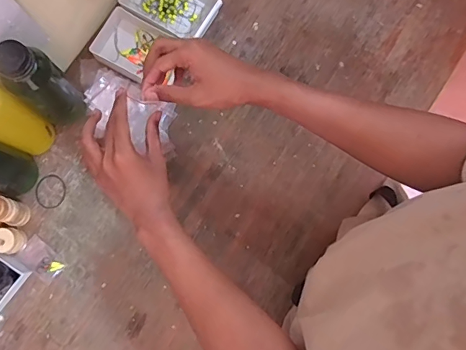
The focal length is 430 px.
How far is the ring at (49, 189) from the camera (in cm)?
64.5
